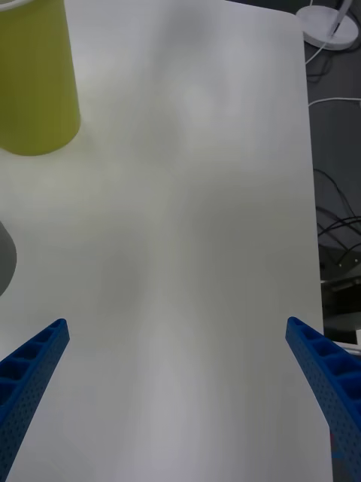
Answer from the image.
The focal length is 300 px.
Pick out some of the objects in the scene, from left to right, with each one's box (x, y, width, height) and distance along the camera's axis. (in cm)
yellow-green cup: [0, 0, 80, 155]; 43.1 cm
white lamp base: [296, 5, 63, 45]; 204.3 cm
black cable: [307, 10, 54, 74]; 192.0 cm
black cable: [314, 168, 42, 49]; 145.8 cm
black cable: [316, 206, 45, 30]; 141.5 cm

